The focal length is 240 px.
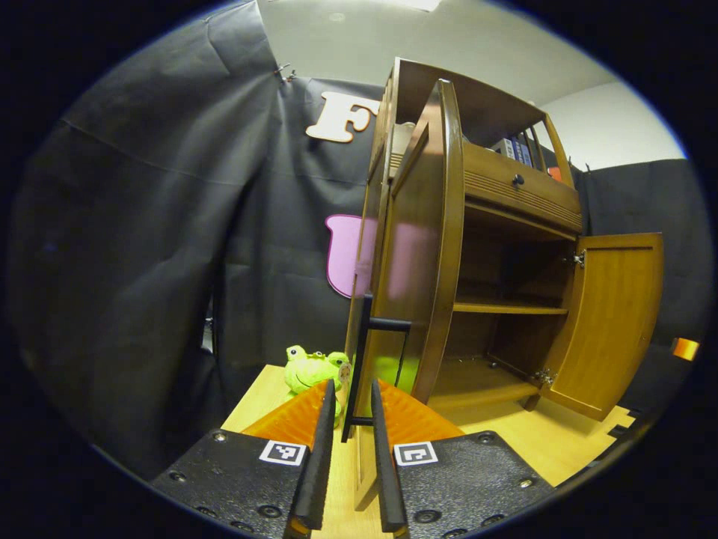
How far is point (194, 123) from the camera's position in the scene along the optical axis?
0.966 feet

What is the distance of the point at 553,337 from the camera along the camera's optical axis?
436 millimetres

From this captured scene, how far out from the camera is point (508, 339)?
0.631 meters

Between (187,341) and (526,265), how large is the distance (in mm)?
906

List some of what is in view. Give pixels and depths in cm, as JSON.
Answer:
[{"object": "green frog toy", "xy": [312, 369], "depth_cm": 39.0}]

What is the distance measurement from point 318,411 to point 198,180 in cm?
46.8

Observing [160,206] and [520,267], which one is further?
[520,267]

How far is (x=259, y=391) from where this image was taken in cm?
45.8

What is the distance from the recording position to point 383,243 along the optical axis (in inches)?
13.06

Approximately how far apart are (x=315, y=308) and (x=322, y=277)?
0.103m

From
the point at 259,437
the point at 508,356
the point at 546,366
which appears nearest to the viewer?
the point at 259,437

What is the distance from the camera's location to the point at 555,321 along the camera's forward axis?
1.452ft

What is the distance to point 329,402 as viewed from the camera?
0.102m

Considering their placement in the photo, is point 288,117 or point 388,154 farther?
point 288,117

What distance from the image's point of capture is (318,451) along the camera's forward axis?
0.061 meters

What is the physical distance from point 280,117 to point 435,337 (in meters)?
0.840

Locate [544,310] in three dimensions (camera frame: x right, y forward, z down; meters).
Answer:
(0.384, 0.379, 0.093)

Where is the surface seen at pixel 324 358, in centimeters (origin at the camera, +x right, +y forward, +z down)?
(-6.4, 41.4, 18.7)
